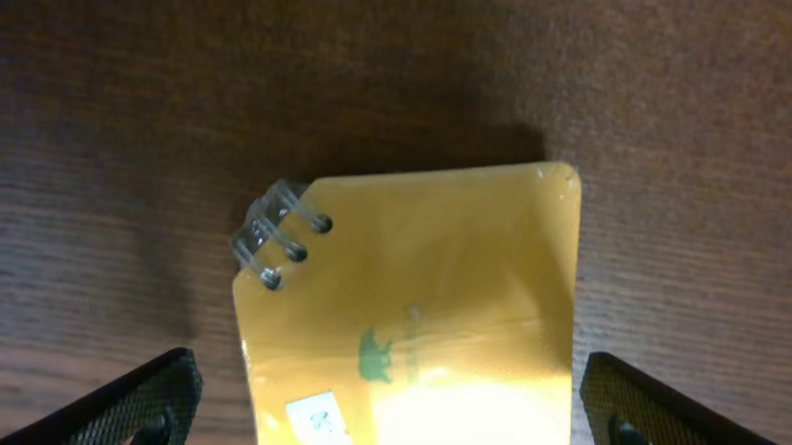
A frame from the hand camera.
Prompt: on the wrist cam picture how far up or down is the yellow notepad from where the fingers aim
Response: 0.9 cm up

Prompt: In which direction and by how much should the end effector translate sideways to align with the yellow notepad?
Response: 0.3 cm to the right

